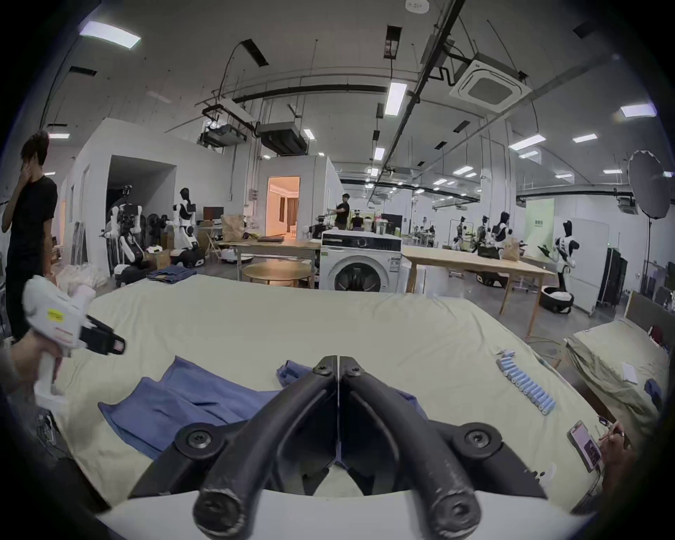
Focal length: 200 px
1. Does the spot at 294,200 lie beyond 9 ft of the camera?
Yes
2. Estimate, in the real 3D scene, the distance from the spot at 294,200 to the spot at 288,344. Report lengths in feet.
21.7 ft
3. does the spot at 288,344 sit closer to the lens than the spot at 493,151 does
Yes
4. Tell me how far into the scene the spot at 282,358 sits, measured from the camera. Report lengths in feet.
1.6 ft
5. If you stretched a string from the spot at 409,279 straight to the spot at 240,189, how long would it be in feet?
19.6 ft
